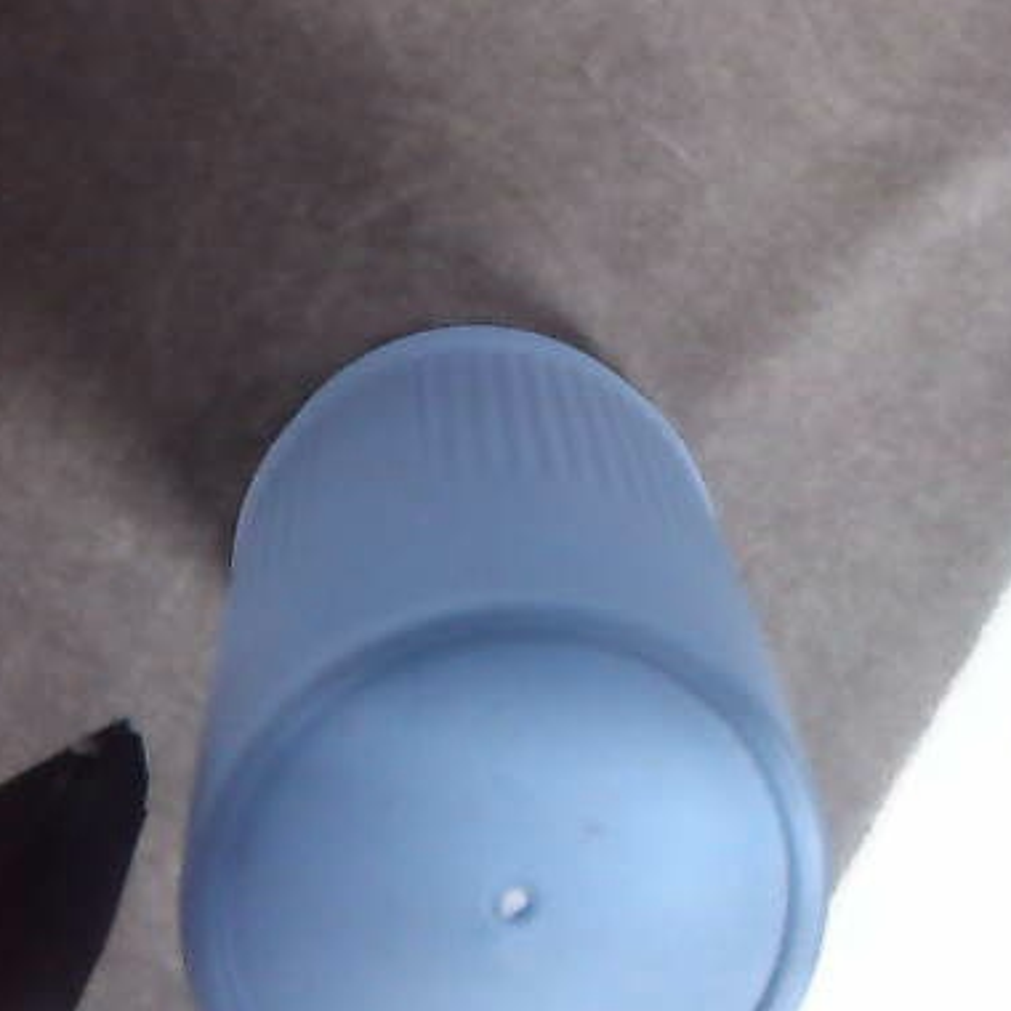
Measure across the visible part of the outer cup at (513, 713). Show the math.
Physical size ≈ 5.2 cm
Opposite edges: (211, 713), (783, 713)
Apparent size = 783 - 211 = 572 px
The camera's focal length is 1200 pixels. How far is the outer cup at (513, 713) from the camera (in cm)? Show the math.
Distance from the camera = focal length · physical size / apparent size = 1200 · 5.2 / 572 = 10.9 cm
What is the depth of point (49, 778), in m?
0.11
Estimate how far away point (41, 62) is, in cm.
20.8
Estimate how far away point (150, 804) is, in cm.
23.3
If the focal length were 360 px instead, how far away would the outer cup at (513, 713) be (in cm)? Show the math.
Distance from the camera = focal length · physical size / apparent size = 360 · 5.2 / 572 = 3.3 cm
